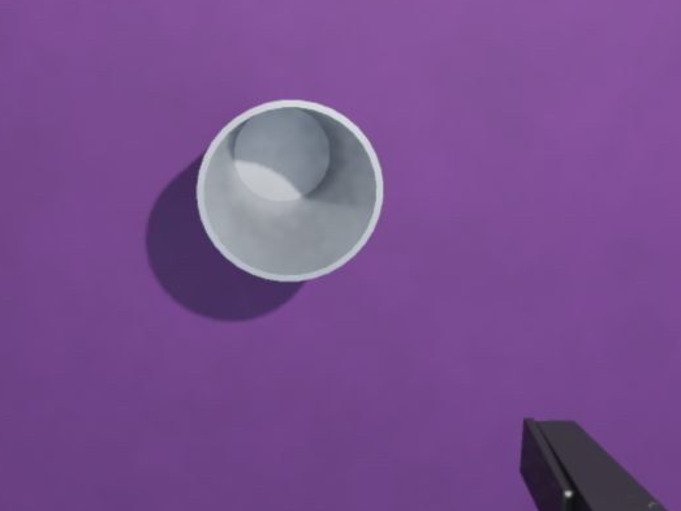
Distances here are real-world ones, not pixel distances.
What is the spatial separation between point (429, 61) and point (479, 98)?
37 mm

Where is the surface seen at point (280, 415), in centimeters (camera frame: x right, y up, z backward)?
(-3.9, -10.4, -53.5)

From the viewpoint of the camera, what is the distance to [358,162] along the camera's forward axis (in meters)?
0.42

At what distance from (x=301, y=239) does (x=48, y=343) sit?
0.605ft

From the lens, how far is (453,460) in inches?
22.03

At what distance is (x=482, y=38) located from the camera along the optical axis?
1.549ft

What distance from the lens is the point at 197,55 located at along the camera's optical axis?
0.46 metres

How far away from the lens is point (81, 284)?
0.49 m

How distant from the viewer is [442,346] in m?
0.53

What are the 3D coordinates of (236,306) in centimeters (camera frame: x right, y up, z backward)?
(-6.5, -3.2, -50.7)

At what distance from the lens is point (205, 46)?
456mm

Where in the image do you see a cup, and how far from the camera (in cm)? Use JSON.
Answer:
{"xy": [289, 190], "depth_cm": 48.4}

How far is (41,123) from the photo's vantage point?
459 millimetres
